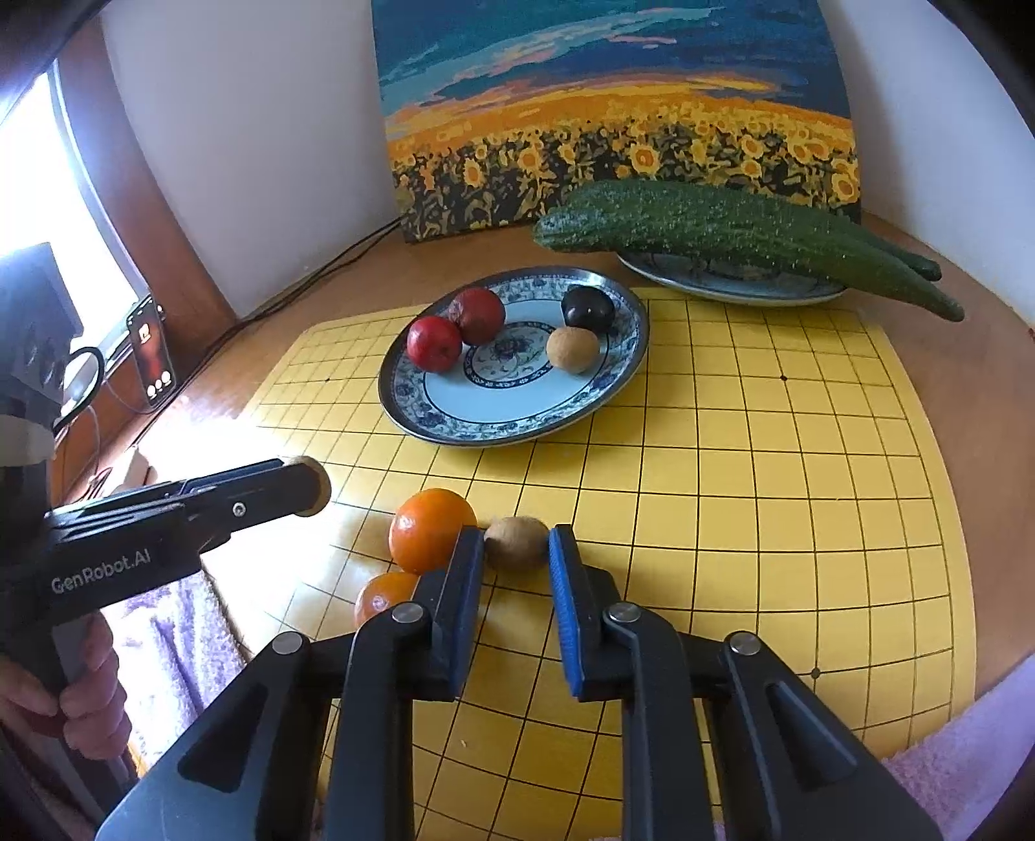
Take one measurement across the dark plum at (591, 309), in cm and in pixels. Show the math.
Physical span ≈ 2.9 cm
Edge pixels: (562, 300), (615, 317)
Apparent span = √((615 - 562)² + (317 - 300)²) = 56 px
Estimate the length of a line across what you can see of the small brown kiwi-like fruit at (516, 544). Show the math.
Physical span ≈ 1.7 cm
Edge pixels: (516, 516), (516, 567)
Apparent span = 567 - 516 = 51 px
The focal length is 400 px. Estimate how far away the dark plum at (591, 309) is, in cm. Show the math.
Depth = focal length × physical span / apparent span = 400 × 2.9 / 56 = 20.7 cm
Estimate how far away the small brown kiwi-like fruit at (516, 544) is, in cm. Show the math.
Depth = focal length × physical span / apparent span = 400 × 1.7 / 51 = 13.3 cm
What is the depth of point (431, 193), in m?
0.37
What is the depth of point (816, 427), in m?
0.14
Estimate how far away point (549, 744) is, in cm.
9.7
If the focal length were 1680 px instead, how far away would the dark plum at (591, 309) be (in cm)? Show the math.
Depth = focal length × physical span / apparent span = 1680 × 2.9 / 56 = 87.0 cm
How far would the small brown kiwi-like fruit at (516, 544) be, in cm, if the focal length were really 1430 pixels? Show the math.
Depth = focal length × physical span / apparent span = 1430 × 1.7 / 51 = 47.7 cm
